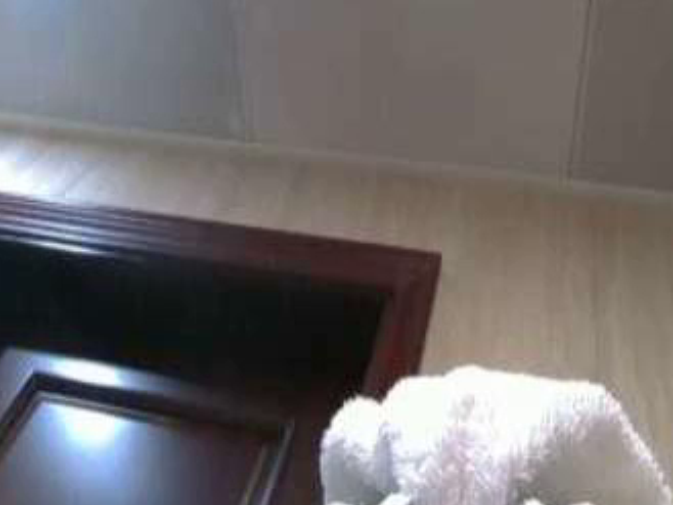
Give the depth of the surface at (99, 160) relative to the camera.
143 centimeters
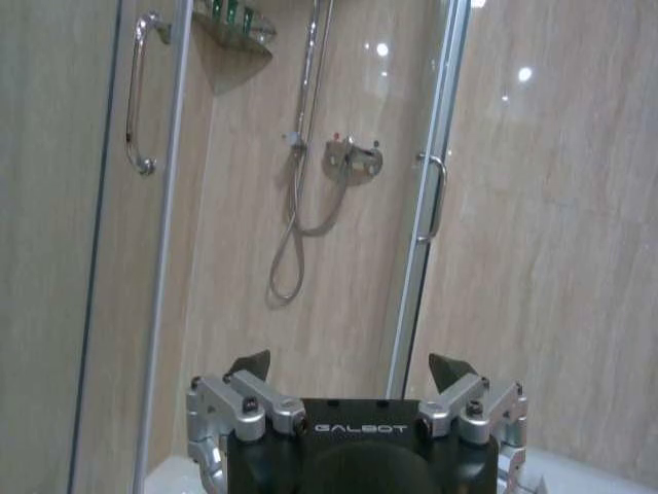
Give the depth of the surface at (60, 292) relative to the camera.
81 centimeters
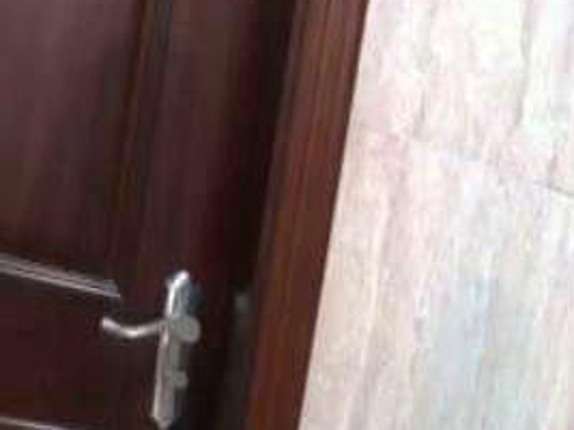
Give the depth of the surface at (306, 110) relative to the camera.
82 centimeters
